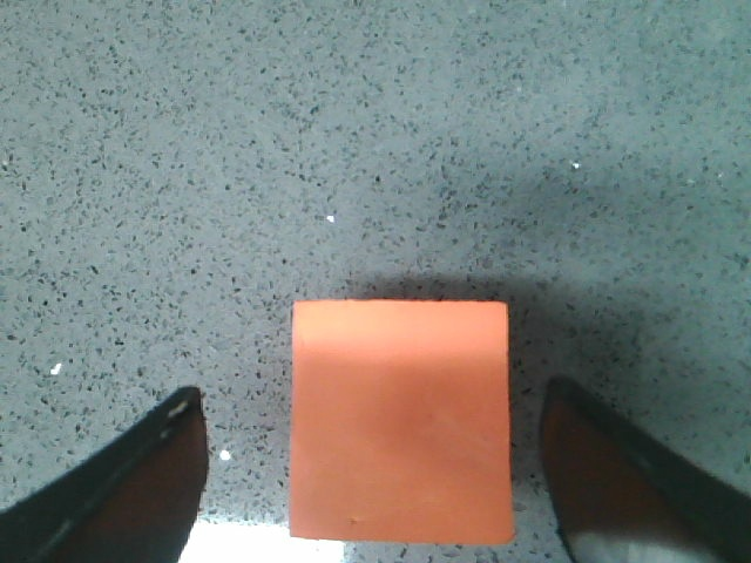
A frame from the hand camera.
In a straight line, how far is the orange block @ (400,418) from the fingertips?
4 cm
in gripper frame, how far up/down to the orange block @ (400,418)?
down: 2 cm
